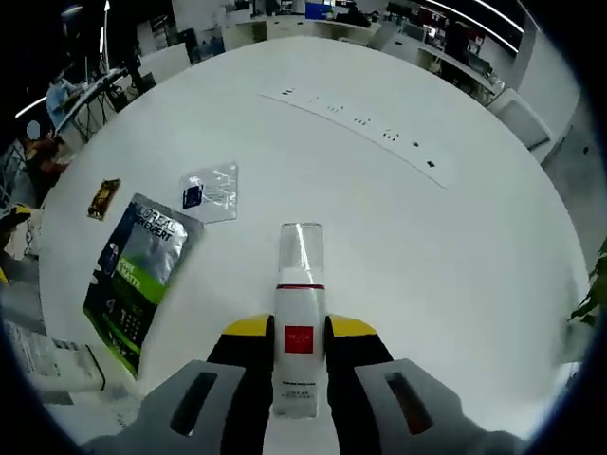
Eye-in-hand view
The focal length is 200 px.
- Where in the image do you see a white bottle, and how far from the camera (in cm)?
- (298, 341), 9.3 centimeters
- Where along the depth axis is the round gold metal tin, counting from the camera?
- round gold metal tin not visible
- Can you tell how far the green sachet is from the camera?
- 13.0 centimeters
